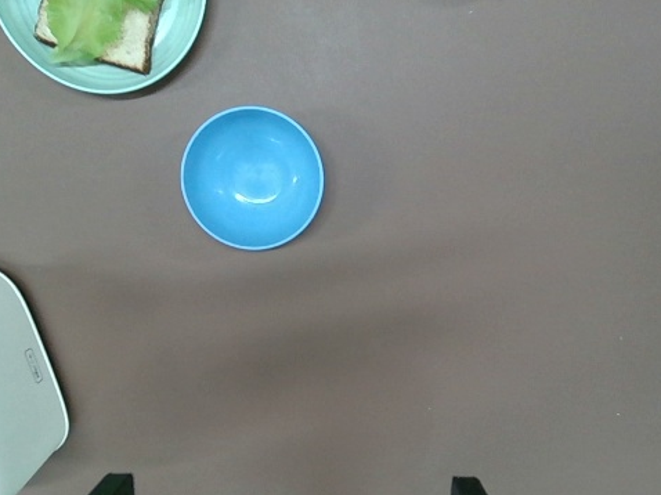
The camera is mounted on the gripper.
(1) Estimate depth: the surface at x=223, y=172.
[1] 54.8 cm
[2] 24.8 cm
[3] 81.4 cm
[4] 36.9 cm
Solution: 1
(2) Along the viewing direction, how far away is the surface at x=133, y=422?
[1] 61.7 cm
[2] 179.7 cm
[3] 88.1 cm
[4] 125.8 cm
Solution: 1
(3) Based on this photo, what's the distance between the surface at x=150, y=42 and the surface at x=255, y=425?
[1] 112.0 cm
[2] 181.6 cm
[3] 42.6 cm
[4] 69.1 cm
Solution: 3
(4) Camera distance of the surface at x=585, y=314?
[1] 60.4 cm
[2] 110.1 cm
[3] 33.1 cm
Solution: 1
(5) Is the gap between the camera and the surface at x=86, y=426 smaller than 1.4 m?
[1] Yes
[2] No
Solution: 1
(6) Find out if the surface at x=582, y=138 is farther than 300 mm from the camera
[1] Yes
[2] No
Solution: 1
